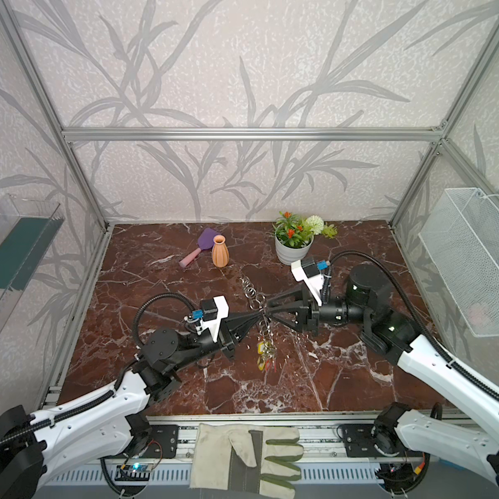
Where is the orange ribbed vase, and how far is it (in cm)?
(220, 255), 103.4 cm
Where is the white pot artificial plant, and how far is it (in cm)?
(293, 236), 98.8 cm
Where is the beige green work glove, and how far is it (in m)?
(227, 460), 0.724 m
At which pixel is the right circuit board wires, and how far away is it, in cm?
(400, 478), 72.4 cm
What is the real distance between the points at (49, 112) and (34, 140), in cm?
9.6
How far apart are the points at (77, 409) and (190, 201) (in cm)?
84.0
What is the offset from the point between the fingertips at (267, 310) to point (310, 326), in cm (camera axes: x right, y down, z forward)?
7.6, 2.2, -4.8
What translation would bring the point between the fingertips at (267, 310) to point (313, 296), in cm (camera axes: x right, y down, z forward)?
8.1, -3.5, -4.8
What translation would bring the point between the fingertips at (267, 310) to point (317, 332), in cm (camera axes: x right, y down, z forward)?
8.9, 3.3, -4.9
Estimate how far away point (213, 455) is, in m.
0.731
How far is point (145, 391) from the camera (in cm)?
55.3
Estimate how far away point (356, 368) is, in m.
0.872
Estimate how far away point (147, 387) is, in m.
0.561
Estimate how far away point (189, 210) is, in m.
1.232
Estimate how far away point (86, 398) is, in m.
0.498
